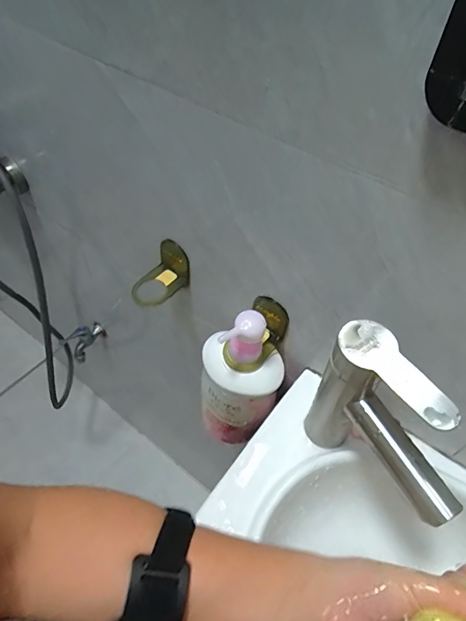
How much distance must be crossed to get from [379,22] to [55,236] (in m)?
0.66

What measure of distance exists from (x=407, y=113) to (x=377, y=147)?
28 mm

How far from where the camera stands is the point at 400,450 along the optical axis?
0.31 meters

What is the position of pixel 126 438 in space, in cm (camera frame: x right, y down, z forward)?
(-35.2, 42.4, 134.9)

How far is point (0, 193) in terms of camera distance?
2.182 feet

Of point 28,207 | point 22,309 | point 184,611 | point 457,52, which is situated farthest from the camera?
point 22,309

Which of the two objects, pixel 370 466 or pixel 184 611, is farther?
pixel 370 466

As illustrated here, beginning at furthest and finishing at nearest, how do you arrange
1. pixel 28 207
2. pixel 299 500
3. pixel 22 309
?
pixel 22 309, pixel 28 207, pixel 299 500

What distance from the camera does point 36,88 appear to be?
2.096ft

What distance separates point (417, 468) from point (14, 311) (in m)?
1.53

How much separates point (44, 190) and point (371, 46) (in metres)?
0.59

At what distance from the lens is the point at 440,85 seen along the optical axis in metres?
0.21

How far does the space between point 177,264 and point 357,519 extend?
1.202 feet

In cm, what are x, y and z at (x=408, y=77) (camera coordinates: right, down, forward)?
(9.9, -13.2, 23.1)

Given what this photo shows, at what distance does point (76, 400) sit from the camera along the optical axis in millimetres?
1444

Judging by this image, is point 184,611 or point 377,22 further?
point 184,611

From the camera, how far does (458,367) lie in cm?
33.8

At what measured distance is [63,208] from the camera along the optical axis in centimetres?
69.1

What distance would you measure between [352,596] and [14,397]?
144.8 centimetres

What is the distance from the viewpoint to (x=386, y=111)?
0.25m

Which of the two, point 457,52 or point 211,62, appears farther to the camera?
point 211,62

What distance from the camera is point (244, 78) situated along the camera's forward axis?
0.29 meters

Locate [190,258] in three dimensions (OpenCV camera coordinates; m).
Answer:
(-0.052, -0.063, 0.498)
